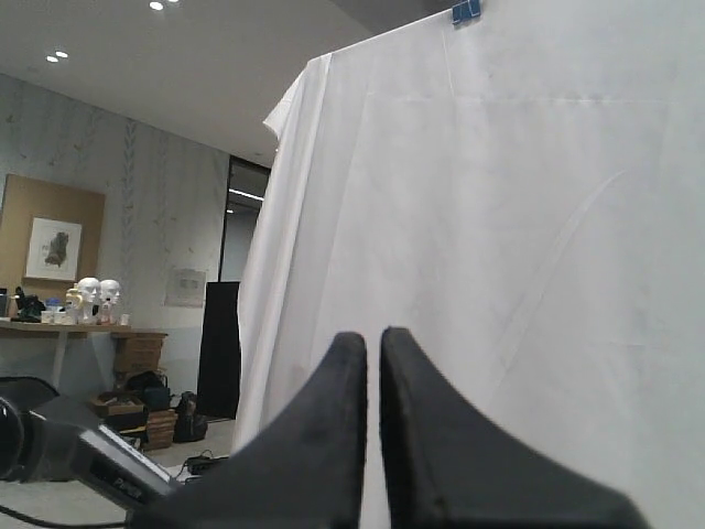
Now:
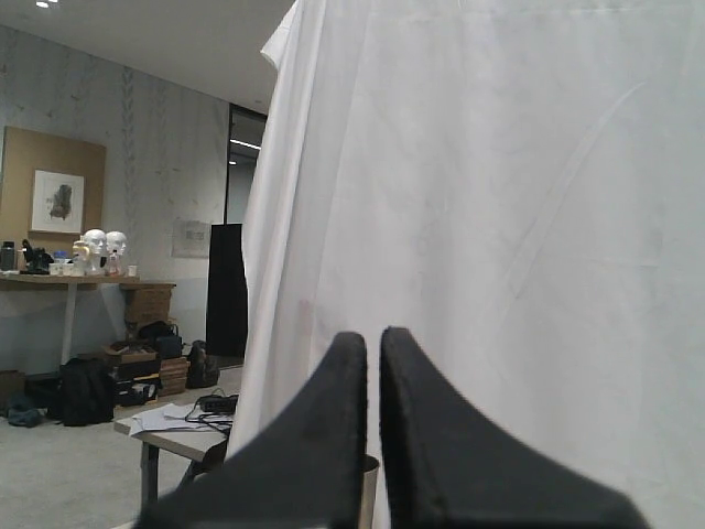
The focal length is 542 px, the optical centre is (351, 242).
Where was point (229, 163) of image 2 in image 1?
[227, 212]
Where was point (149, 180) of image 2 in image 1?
[146, 228]
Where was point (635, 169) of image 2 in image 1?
[618, 251]
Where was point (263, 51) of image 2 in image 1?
[266, 122]
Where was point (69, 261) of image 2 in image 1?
[62, 309]
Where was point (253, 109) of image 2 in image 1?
[253, 161]
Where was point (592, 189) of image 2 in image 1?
[578, 267]
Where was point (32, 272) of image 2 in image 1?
[23, 320]
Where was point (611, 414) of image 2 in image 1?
hidden
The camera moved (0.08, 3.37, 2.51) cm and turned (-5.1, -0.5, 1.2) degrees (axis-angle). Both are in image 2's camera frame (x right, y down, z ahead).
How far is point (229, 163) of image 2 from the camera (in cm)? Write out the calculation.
Same point in image 1: (227, 212)
Lens distortion: small
Without the rotation = (227, 212) rotated by (5.1, 0.5, -1.2) degrees = (230, 166)
Shift in y = 166 − 163 = 3 px, too small to triangulate
Depth ≈ 560.3 cm
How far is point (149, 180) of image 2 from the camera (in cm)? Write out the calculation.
Same point in image 1: (146, 228)
Lens distortion: small
Without the rotation = (146, 228) rotated by (5.1, 0.5, -1.2) degrees = (149, 184)
Shift in y = 184 − 180 = 4 px, too small to triangulate
Depth ≈ 491.6 cm
